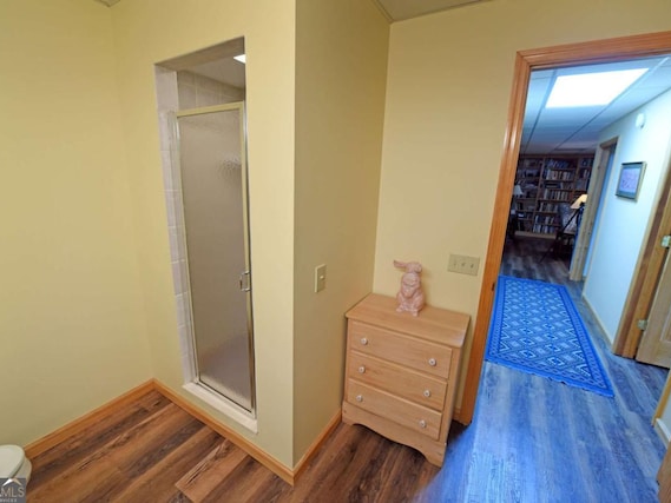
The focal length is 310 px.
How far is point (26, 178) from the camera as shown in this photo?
4.84 ft

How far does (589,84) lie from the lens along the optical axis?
2509 mm

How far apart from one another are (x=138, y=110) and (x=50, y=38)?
0.45 meters

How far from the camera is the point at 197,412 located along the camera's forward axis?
6.39 feet

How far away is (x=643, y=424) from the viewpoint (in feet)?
6.79

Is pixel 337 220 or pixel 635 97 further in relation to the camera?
pixel 635 97

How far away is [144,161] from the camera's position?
1.76 m

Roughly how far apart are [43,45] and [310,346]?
1.97 meters

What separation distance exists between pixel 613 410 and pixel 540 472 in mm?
946

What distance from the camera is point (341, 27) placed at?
54.6 inches

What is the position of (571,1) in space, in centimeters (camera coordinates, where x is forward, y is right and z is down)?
(144, 108, -114)

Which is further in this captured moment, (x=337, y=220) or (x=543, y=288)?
(x=543, y=288)

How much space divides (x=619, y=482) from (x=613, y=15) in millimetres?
2293

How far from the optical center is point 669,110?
105 inches

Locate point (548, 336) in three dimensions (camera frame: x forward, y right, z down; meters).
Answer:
(3.14, 2.12, 0.85)

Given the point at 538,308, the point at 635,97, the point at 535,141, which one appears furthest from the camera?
the point at 535,141

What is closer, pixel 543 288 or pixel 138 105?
pixel 138 105

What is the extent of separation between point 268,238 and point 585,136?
235 inches

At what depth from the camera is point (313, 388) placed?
164cm

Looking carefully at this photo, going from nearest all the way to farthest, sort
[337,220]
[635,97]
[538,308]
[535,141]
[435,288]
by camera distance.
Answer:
[337,220] → [435,288] → [635,97] → [538,308] → [535,141]

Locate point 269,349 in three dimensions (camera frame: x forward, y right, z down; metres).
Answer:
(1.50, -0.33, 0.48)

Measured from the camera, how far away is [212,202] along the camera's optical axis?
5.56ft

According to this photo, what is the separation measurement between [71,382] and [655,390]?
403 cm
